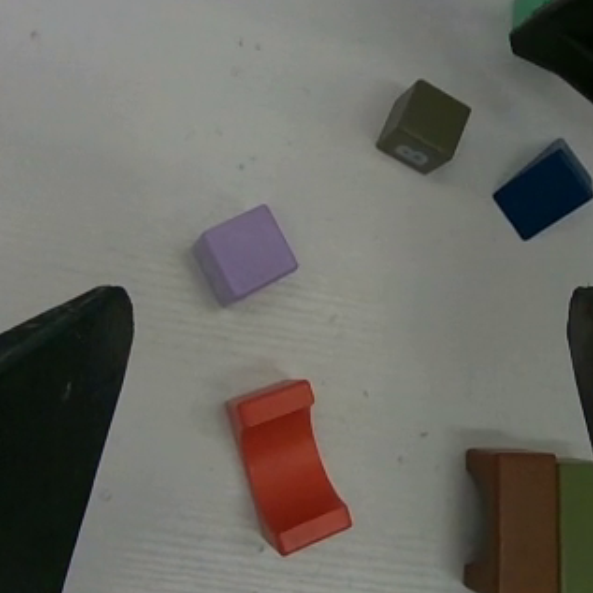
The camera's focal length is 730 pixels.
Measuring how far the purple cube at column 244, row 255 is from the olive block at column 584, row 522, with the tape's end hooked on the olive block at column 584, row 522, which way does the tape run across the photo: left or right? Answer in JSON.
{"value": "left"}
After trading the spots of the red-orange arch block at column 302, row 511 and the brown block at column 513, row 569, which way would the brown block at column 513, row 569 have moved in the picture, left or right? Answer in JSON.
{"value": "left"}
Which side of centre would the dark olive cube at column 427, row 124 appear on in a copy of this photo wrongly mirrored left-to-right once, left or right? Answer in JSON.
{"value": "left"}
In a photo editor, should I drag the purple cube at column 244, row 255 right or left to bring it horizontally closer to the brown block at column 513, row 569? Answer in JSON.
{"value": "right"}
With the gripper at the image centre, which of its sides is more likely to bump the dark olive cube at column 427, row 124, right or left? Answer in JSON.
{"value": "right"}
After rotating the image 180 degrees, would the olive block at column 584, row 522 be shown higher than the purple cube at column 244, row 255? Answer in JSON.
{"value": "yes"}
